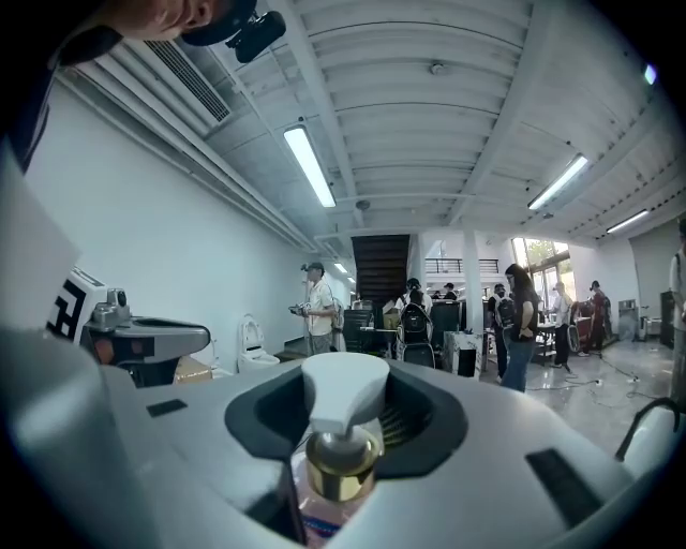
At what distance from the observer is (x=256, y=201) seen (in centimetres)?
208.5

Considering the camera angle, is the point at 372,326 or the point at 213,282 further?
the point at 372,326

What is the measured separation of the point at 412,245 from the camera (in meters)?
3.563

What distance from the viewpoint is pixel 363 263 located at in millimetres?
4149

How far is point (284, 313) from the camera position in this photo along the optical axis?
3.371 metres

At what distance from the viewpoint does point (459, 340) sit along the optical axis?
1.979 metres

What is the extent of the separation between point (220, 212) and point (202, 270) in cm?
90.0

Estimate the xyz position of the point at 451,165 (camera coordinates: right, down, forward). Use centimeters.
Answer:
(138.7, -146.0, 162.3)

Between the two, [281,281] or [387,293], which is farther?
[387,293]

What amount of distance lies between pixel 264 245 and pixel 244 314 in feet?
4.394

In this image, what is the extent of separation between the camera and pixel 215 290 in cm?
187.2

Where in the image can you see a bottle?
(341,463)

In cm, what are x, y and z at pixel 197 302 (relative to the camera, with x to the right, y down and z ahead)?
(-181.9, 30.7, 158.7)

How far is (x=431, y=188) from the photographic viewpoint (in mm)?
2115

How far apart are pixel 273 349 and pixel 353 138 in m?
3.600

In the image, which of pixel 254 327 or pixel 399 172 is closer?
pixel 399 172

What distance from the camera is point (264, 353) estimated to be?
2349mm

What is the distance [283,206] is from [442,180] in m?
2.674
